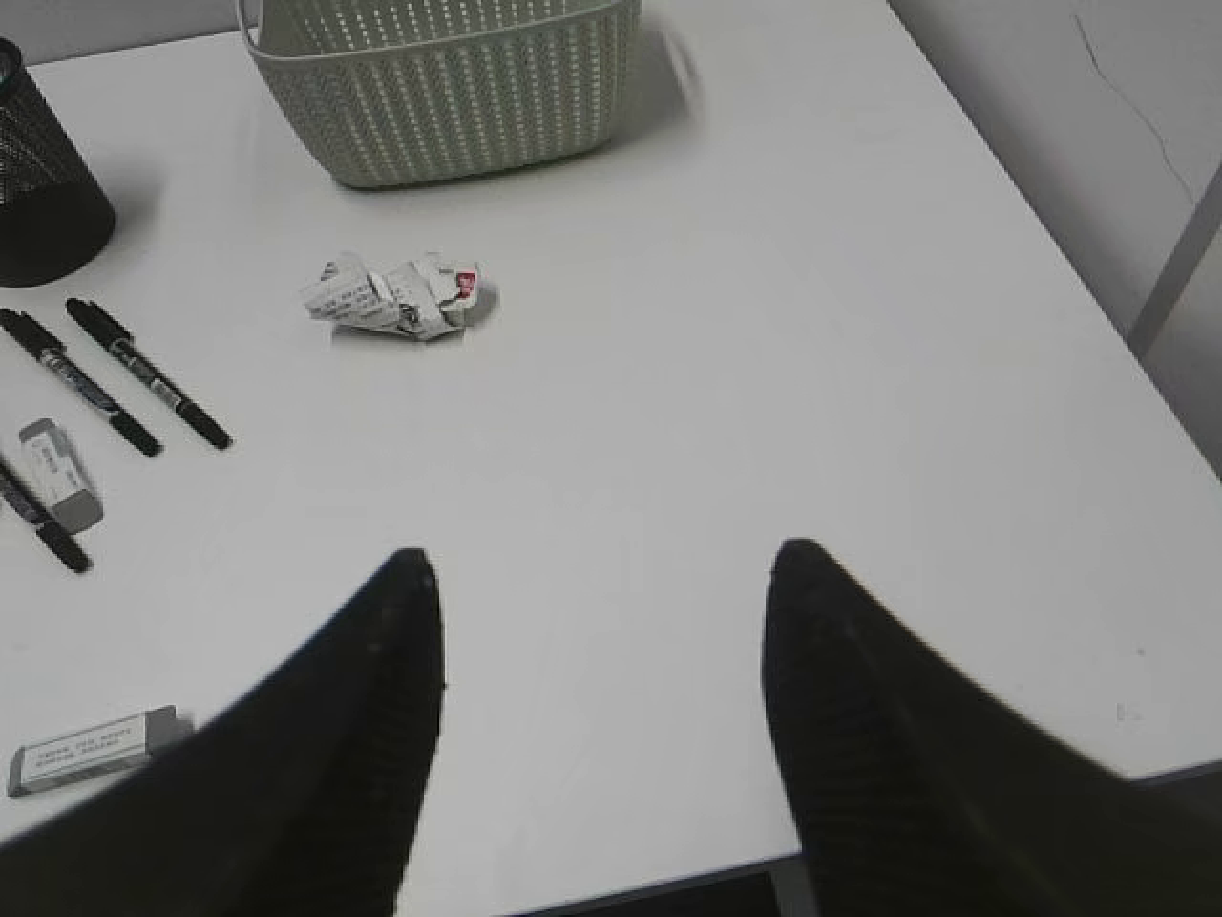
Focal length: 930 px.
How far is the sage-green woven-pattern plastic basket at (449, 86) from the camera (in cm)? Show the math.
Actual size ≈ 17.2 cm
Opposite edges: (273, 94), (623, 94)
Size in pixels = 623 - 273 = 350 px
Depth = focal length * actual size / size in pixels = 930 * 17.2 / 350 = 45.7 cm
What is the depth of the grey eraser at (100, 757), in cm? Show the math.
Actual size ≈ 1.6 cm
Opposite edges: (91, 728), (105, 774)
Size in pixels = sqrt((105 - 91)^2 + (774 - 728)^2) = 48 px
Depth = focal length * actual size / size in pixels = 930 * 1.6 / 48 = 31.0 cm
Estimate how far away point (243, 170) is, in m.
0.53
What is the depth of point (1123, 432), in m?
0.38
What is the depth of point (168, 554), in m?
0.38
